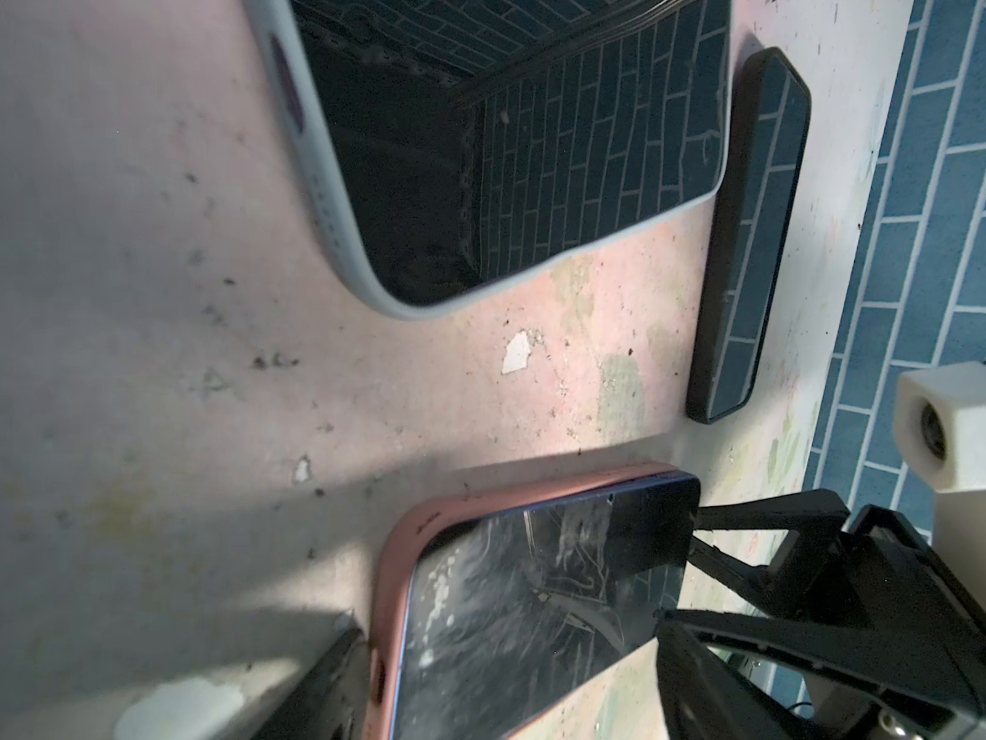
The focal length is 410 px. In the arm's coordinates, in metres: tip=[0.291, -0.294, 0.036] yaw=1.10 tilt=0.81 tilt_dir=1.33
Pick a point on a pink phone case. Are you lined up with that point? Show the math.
Pink phone case: pixel (390, 609)
Spot straight below the gripper: (471, 616)
Error right in the picture ≈ -0.018 m
Error up in the picture ≈ 0.009 m
Picture right, in the arm's axes = (cos(yaw), sin(yaw)) = (cos(1.10), sin(1.10)) = (0.454, 0.891)
Picture up, in the arm's axes = (-sin(yaw), cos(yaw)) = (-0.891, 0.454)
Move = error right * picture right + error up * picture up = -0.018 * (0.454, 0.891) + 0.009 * (-0.891, 0.454) = (-0.016, -0.012) m
New position = tip + move = (0.291, -0.294) + (-0.016, -0.012) = (0.275, -0.306) m
Distance to move = sqrt((-0.016)^2 + (-0.012)^2) = 0.02000 m
Lined up (within 0.02 m)? 0.02000 >= 0.02, so no
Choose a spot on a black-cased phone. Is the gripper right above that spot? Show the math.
Black-cased phone: pixel (755, 224)
Spot straight below the gripper: (471, 616)
Error right in the picture ≈ 0.171 m
Error up in the picture ≈ 0.095 m
Picture right, in the arm's axes = (cos(yaw), sin(yaw)) = (cos(1.10), sin(1.10)) = (0.454, 0.891)
Picture up, in the arm's axes = (-sin(yaw), cos(yaw)) = (-0.891, 0.454)
Move = error right * picture right + error up * picture up = 0.171 * (0.454, 0.891) + 0.095 * (-0.891, 0.454) = (-0.007, 0.195) m
New position = tip + move = (0.291, -0.294) + (-0.007, 0.195) = (0.284, -0.099) m
Distance to move = sqrt((-0.007)^2 + 0.195^2) = 0.195 m
Lined up (within 0.02 m)? 0.195 >= 0.02, so no
